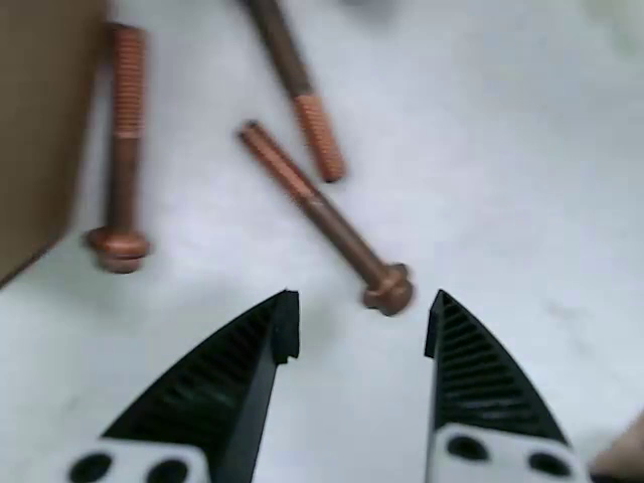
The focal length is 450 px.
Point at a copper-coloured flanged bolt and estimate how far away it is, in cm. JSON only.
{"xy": [314, 121], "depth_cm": 13.1}
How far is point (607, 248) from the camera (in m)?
0.16
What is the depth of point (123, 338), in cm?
17.7
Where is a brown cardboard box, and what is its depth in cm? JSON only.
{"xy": [52, 39], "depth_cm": 10.3}
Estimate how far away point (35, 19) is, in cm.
9.4
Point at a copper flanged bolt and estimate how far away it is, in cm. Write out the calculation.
Position in the image: (119, 246)
Opposite edges: (113, 25), (118, 273)
Span in the image = √((118 − 113)² + (273 − 25)²) = 248 px
Actual span ≈ 7.4 cm
Distance = focal length × actual span / span in the image = 450 × 7.4 / 248 = 13.4 cm
